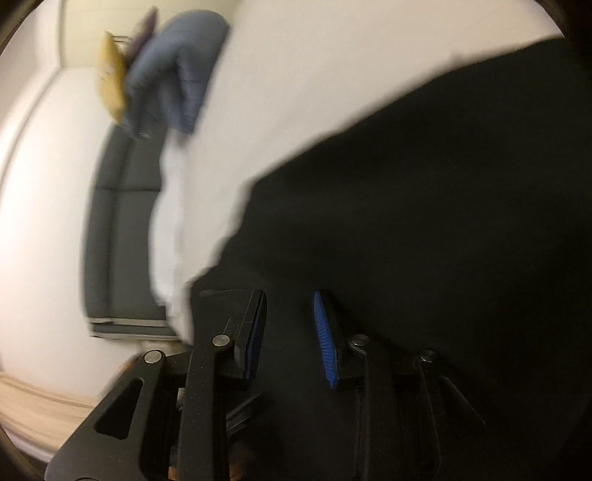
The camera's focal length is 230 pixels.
**Along the optical axis, what's the offset from pixel (406, 400) to pixel (372, 257), in cm? Just the number.**
3.9

**Tell me the distance from the camera to pixel (376, 373). Use cm. Just the number.**
6.1

**Find the distance between pixel (129, 84) and the camera. Use cm. Just the number.**
45.1

**Is pixel (358, 307) or is pixel (223, 369) the farther one from the camera?**
pixel (358, 307)

**Estimate how far from the lens pixel (120, 227) is. Use cm. Just the number.**
121.8

**How far is it from pixel (372, 257) over to pixel (358, 307), in cm? Just the number.**
2.6

**How far does pixel (406, 400) sit from pixel (223, 369), in cm? Just the number.**
6.9

